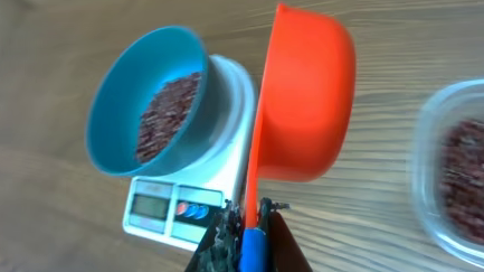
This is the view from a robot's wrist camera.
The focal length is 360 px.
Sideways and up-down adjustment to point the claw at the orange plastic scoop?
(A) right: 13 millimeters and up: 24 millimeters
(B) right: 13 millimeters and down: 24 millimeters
(A)
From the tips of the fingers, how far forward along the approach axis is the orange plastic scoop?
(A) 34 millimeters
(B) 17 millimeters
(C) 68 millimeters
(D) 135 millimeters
(A)
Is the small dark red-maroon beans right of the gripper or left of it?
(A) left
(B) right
(A)
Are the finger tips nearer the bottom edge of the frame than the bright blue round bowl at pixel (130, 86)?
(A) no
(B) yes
(B)
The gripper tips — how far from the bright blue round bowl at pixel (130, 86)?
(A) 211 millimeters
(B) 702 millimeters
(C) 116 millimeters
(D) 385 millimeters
(D)
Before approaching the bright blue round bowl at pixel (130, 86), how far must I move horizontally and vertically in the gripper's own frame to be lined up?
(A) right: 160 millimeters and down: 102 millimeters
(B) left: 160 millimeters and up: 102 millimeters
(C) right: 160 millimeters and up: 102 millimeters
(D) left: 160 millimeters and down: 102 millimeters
(D)
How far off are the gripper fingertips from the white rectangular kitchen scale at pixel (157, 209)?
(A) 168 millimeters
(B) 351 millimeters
(B)
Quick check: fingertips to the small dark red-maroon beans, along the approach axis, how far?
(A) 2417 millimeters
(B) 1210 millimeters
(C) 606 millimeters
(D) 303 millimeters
(D)
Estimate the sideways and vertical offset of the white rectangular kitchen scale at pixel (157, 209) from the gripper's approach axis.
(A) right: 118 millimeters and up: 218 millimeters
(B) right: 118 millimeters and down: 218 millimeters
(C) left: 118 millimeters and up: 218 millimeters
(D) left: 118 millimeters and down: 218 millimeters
(D)
